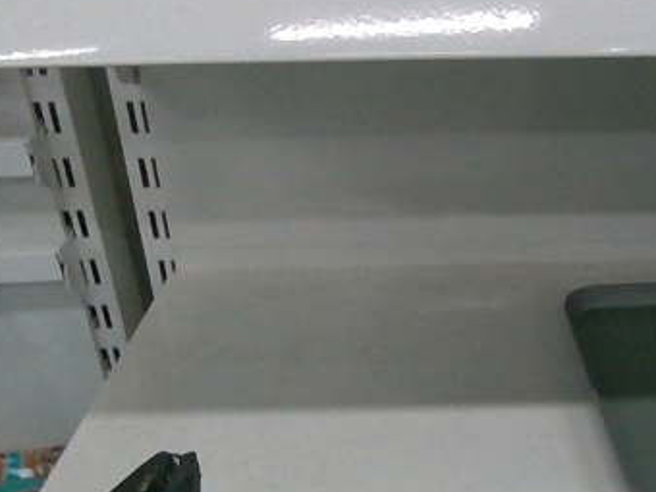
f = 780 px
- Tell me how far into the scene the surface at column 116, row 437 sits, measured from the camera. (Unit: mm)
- about 531 mm
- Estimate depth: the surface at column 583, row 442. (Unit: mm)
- about 471 mm
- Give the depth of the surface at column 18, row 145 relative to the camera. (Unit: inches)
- about 26 in
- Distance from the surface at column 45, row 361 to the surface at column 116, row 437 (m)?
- about 0.30 m
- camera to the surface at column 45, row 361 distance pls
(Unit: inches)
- about 31 in
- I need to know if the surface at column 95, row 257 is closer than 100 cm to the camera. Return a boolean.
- true
